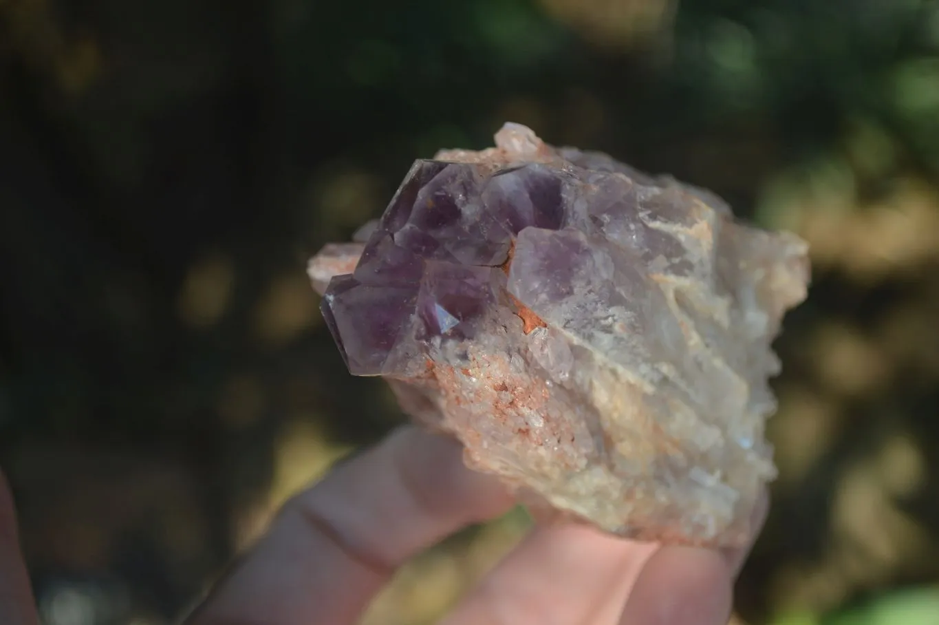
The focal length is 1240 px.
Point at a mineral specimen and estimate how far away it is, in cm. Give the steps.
Location: (576, 330)
Endpoints: (370, 225), (768, 447)
Size in the image = sqrt((768 - 370)**2 + (447 - 225)**2) = 456 px
Physical size ~ 6.6 cm
Distance = focal length * physical size / size in the image = 1240 * 6.6 / 456 = 17.9 cm
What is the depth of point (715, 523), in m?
0.200
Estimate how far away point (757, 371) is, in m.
0.206
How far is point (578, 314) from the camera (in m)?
0.172
